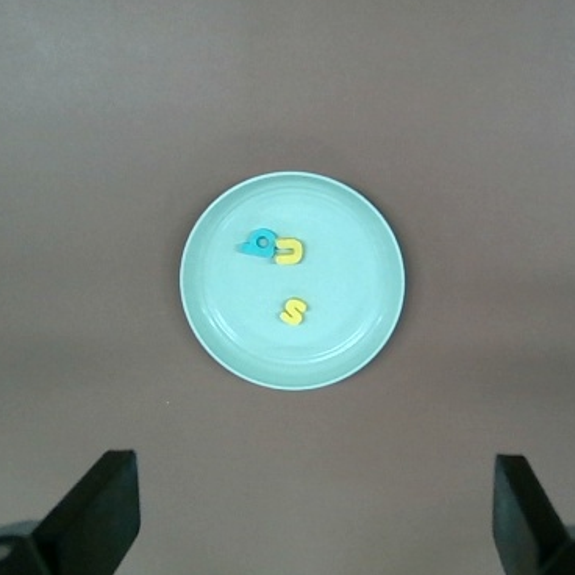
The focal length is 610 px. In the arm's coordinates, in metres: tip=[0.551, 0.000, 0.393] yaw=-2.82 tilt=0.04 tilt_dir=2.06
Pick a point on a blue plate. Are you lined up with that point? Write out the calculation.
Blue plate: pixel (349, 283)
Going straight down, the gripper lands at: (342, 248)
Gap right in the image ~ 0.005 m
Gap up in the image ~ -0.033 m
Image right, in the arm's axes = (cos(yaw), sin(yaw)) = (cos(-2.82), sin(-2.82)) = (-0.949, -0.316)
Image up, in the arm's axes = (-sin(yaw), cos(yaw)) = (0.316, -0.949)
Move = gap right * image right + gap up * image up = 0.005 * (-0.949, -0.316) + (-0.033) * (0.316, -0.949) = (-0.015, 0.030) m
New position = tip + move = (0.551, 0.000) + (-0.015, 0.030) = (0.536, 0.030) m
Distance to move = sqrt((-0.015)**2 + 0.030**2) = 0.034 m
Lined up (within 0.02 m)? 0.034 >= 0.02, so no
